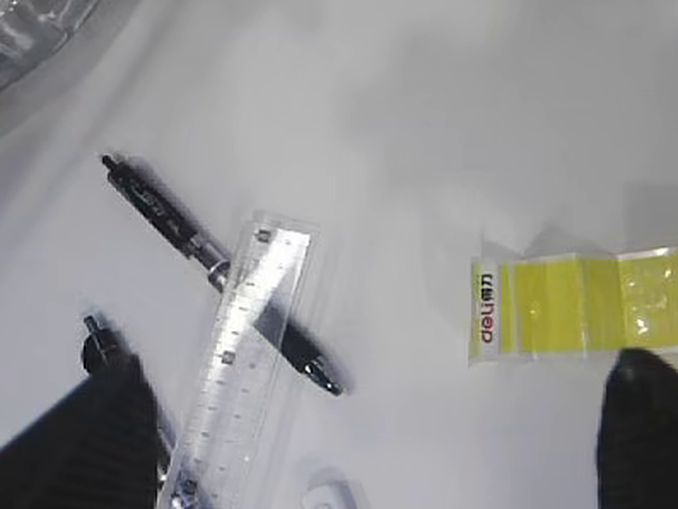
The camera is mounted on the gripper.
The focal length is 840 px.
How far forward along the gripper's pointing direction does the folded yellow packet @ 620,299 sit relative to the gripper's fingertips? 6.6 in
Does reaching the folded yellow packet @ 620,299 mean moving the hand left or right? right
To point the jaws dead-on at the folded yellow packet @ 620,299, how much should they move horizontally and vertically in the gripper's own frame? right 3.8 in; down 3.6 in
